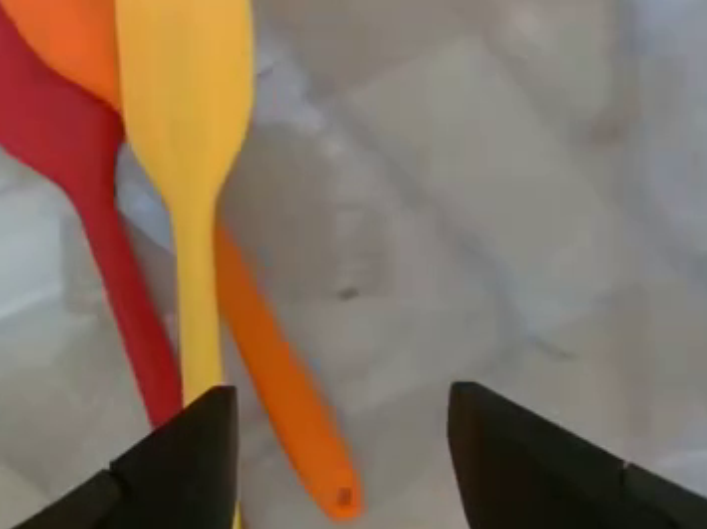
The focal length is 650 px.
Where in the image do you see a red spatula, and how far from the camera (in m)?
(64, 148), 0.166 m

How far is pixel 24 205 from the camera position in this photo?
0.17 metres

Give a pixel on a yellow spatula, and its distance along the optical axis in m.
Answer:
(180, 118), 0.146 m

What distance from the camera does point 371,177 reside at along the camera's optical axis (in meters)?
0.19

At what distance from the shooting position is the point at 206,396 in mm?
97

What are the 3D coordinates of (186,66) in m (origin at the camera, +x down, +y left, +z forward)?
(-0.045, 0.038, 0.144)

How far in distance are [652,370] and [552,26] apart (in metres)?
0.11

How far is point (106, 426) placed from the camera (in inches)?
7.32

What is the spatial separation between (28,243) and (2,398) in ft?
0.16

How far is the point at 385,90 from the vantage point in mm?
187

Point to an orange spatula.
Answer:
[273, 386]

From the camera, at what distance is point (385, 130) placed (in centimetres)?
18.9

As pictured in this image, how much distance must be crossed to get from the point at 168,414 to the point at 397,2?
0.436 feet

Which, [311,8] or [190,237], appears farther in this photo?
[311,8]

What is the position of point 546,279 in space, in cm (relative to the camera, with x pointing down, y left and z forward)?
(0.5, -5.9, 20.7)

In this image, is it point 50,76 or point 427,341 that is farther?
point 427,341

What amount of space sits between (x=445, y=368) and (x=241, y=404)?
6.4 cm

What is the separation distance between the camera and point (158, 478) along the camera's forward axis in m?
0.07

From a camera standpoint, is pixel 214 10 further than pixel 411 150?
No

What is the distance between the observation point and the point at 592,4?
0.639ft
